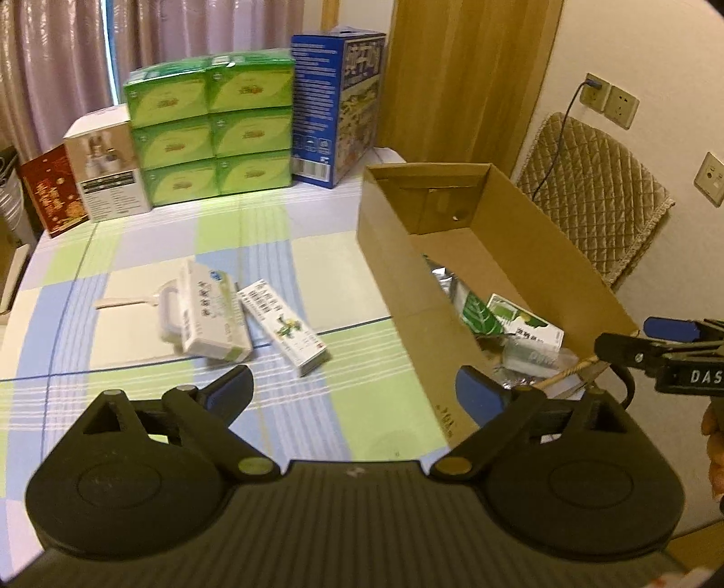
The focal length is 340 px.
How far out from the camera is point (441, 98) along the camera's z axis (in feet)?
2.273

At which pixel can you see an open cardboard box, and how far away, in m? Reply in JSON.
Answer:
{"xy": [394, 253], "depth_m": 0.370}

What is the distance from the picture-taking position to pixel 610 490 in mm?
42

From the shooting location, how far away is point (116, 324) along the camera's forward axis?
361 millimetres

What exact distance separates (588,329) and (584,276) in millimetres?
66

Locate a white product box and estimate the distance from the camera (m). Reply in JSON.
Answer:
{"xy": [107, 168], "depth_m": 0.421}

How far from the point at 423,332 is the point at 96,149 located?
55.6cm

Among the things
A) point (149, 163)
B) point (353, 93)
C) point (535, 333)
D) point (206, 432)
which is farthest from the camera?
point (353, 93)

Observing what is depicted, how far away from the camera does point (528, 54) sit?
649 mm

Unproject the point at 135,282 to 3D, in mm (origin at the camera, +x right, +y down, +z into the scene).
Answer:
(-314, -8, 409)

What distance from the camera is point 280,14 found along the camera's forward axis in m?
1.029

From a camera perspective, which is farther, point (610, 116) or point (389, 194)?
point (610, 116)

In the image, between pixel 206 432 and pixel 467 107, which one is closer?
pixel 206 432

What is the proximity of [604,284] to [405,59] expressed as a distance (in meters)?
0.585

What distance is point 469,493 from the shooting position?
2.03 inches

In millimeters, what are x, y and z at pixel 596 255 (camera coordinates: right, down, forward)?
(580, -79, 664)

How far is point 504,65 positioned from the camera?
0.663 m

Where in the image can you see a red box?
[52, 190]

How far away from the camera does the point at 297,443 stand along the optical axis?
30.3cm

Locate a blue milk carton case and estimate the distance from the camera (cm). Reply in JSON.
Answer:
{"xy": [337, 104], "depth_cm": 48.1}

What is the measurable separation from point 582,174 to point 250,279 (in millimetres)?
785
